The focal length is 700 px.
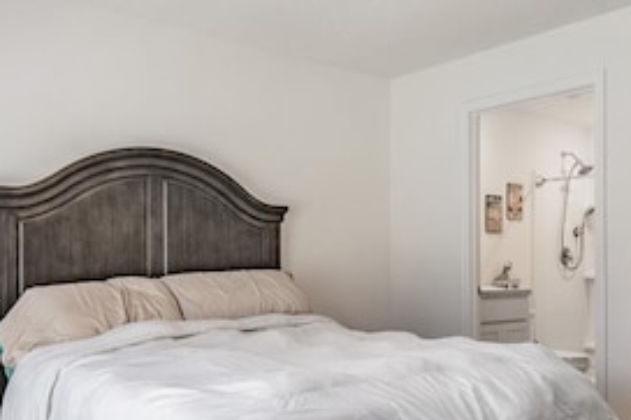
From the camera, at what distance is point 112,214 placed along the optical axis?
3.45m

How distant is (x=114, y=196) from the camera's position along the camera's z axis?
11.4 ft

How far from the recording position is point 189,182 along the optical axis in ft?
12.3

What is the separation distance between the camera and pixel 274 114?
430 cm

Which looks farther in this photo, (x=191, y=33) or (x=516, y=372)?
(x=191, y=33)

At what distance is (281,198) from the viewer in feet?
14.0

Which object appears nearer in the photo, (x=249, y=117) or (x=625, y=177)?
(x=625, y=177)

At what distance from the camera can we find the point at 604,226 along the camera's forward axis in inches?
141

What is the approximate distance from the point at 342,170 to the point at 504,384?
2690 millimetres

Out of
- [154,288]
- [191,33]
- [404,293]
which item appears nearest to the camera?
[154,288]

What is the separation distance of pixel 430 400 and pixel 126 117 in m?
2.41

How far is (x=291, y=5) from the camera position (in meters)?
3.58

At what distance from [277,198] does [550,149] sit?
274 centimetres

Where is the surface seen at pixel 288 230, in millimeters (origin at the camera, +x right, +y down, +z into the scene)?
(-165, 138, 4305)

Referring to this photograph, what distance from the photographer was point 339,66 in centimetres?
461

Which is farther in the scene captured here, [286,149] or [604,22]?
[286,149]

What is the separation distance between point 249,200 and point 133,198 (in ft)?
2.29

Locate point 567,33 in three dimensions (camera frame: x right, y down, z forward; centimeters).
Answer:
(133, -92, 384)

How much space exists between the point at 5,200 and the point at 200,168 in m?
1.01

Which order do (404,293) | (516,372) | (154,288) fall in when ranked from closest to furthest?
(516,372), (154,288), (404,293)

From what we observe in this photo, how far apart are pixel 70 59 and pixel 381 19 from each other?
1.58 m

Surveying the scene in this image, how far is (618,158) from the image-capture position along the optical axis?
3.55 m

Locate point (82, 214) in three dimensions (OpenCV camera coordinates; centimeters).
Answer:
(-111, 3, 335)
